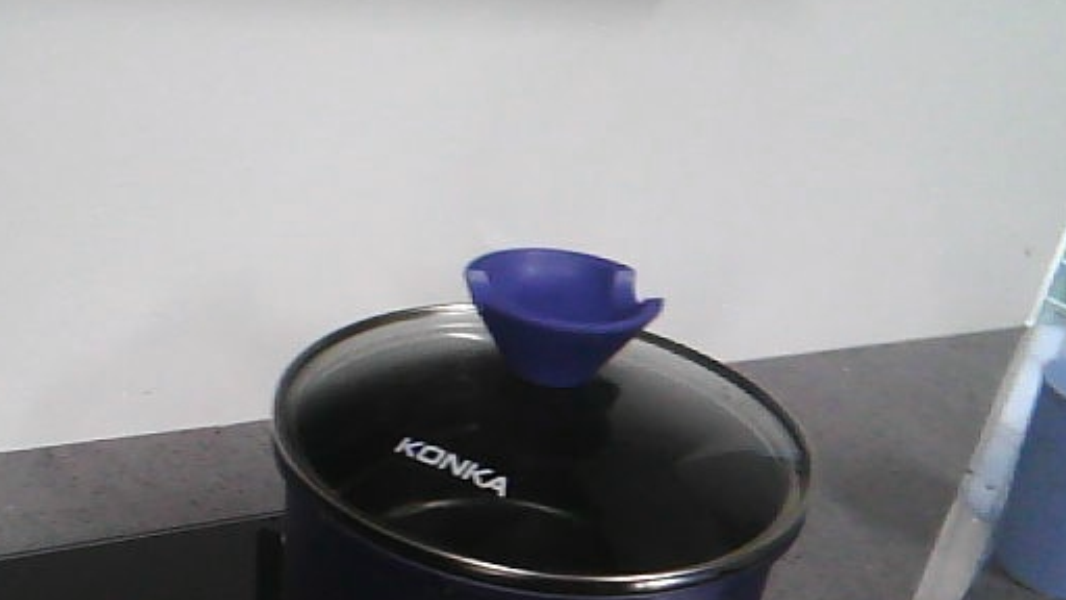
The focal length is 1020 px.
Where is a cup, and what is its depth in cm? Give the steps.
Pixel: (1052, 526)
Edges: (1050, 361), (1050, 594)
Span in the image = 594 − 361 = 233 px
Physical span ≈ 11.5 cm
Depth = focal length × physical span ÷ span in the image = 1020 × 11.5 ÷ 233 = 50.3 cm
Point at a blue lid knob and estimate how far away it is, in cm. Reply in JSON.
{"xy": [579, 328], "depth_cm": 27.5}
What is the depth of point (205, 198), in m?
0.518
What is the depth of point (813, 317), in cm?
72.5
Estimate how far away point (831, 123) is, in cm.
64.5
